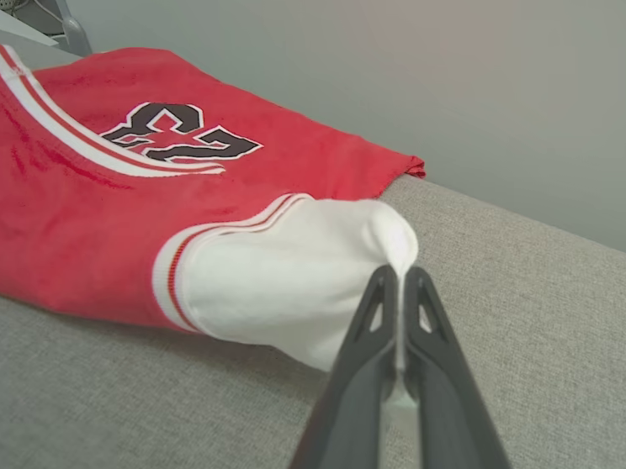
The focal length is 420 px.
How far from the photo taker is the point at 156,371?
0.663 feet

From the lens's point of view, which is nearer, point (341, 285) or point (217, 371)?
point (341, 285)

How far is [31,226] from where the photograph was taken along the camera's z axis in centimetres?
23.1

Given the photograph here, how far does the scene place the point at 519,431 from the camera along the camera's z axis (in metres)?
0.18

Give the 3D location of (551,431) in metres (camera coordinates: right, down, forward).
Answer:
(0.114, 0.096, 0.181)

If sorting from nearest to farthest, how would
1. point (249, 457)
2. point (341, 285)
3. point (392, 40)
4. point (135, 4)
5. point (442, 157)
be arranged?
point (341, 285) < point (249, 457) < point (392, 40) < point (442, 157) < point (135, 4)

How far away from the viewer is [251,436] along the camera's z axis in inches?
7.13

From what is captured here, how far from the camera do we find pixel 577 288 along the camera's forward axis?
9.69 inches

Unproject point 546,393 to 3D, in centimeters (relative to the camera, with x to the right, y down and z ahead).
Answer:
(11.9, 8.2, 19.4)

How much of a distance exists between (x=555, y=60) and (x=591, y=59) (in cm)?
3.2

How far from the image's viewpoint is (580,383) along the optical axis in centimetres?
19.8

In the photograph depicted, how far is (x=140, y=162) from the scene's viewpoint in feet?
0.88

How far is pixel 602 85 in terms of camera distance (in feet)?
1.14

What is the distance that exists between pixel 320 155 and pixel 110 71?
0.687 feet

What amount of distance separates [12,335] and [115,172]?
9.8 cm

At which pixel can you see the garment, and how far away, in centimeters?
(16, 184), 24.9 centimeters

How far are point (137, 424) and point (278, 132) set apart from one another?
0.726 ft

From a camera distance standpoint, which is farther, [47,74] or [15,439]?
[47,74]
